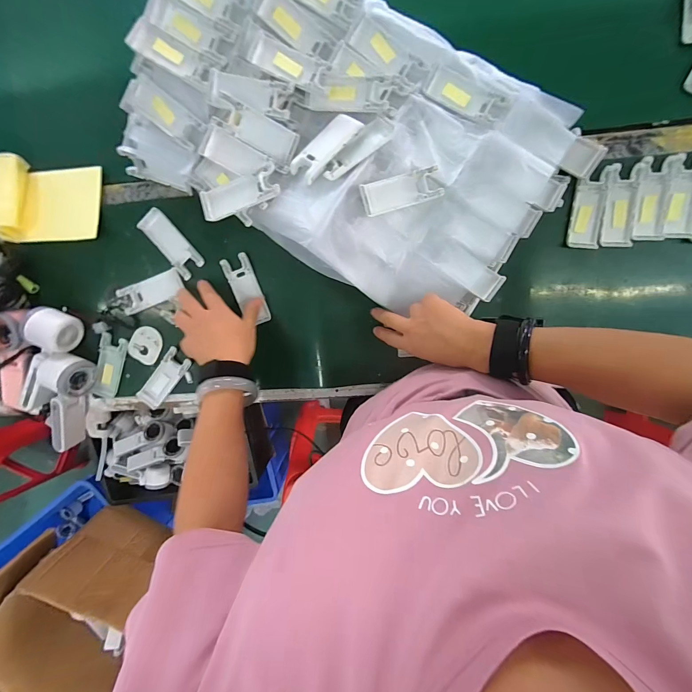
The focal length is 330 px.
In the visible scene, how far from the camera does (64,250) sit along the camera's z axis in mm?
514

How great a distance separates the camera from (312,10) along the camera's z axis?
0.411 meters

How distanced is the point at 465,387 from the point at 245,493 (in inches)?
10.98

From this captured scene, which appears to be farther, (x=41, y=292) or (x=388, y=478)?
(x=41, y=292)

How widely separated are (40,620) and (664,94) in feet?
6.331

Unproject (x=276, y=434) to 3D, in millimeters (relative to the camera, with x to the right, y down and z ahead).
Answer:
(-263, 333, 1244)

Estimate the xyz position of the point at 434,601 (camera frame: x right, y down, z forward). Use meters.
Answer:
(0.043, 0.124, 0.161)

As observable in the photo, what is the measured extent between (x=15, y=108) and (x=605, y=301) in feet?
2.806

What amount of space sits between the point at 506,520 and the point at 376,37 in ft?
1.772

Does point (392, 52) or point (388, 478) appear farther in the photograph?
point (392, 52)

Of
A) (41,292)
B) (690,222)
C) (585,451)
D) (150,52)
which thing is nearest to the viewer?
(585,451)

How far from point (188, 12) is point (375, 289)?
1.352 feet

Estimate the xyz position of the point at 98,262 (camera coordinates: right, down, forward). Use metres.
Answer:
(-0.384, -0.129, 0.513)

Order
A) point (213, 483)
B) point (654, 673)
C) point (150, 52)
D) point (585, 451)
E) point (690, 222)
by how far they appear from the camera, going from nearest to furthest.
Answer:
point (654, 673), point (585, 451), point (213, 483), point (150, 52), point (690, 222)

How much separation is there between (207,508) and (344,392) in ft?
0.808

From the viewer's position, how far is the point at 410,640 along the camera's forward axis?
151 millimetres

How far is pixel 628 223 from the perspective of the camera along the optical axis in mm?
460

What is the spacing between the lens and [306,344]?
543 millimetres

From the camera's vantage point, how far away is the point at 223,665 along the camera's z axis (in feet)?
0.571

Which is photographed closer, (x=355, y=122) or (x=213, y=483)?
(x=213, y=483)

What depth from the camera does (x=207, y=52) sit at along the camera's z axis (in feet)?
1.368

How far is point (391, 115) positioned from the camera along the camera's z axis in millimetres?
421

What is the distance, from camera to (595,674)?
0.421 feet
